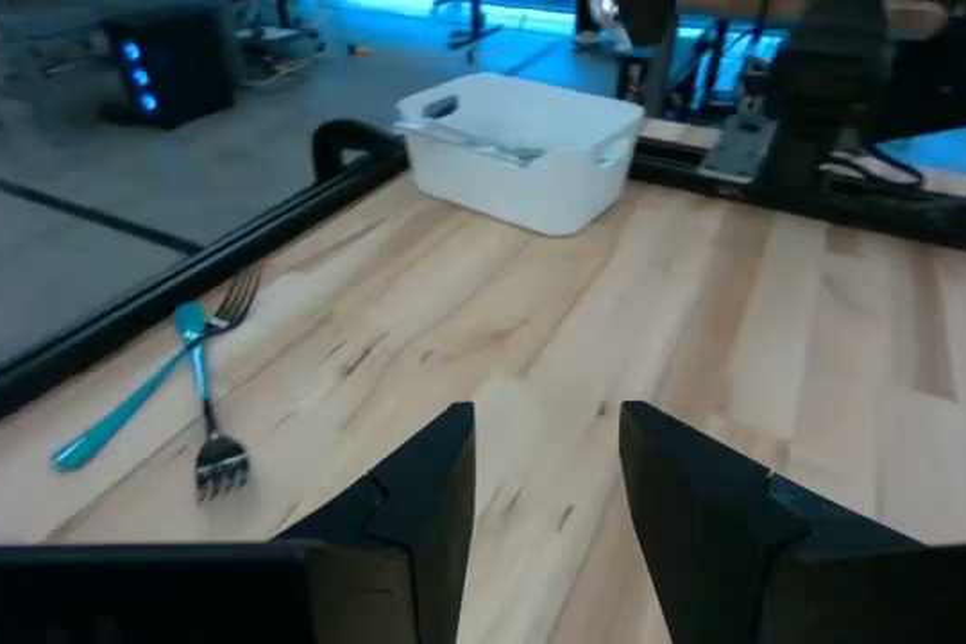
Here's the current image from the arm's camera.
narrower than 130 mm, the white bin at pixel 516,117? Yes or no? No
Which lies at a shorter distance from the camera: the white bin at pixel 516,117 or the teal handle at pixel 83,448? The teal handle
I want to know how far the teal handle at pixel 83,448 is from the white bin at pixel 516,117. 46.7 cm
